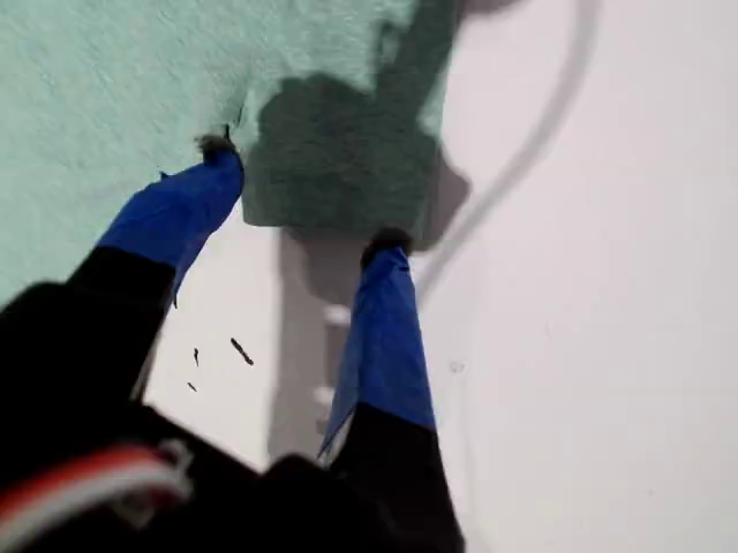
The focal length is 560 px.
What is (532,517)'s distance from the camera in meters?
0.293

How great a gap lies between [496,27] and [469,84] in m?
0.022

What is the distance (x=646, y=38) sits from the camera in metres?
0.205

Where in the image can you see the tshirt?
[114, 82]

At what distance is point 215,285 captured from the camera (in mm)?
279

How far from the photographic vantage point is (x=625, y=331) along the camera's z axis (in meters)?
0.248

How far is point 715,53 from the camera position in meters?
0.203

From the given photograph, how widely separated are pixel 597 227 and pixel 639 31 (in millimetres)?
74

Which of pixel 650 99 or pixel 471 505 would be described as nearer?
pixel 650 99

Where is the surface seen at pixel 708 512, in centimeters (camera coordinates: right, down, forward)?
(16.4, 11.3, 27.3)

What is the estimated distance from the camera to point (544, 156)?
0.227 meters

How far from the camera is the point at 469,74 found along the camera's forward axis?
0.220 m

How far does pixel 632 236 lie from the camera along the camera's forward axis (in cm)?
23.2

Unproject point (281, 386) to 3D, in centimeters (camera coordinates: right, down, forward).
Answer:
(-4.3, 5.7, 29.4)

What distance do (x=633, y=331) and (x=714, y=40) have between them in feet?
0.383

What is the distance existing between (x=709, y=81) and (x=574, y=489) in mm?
192
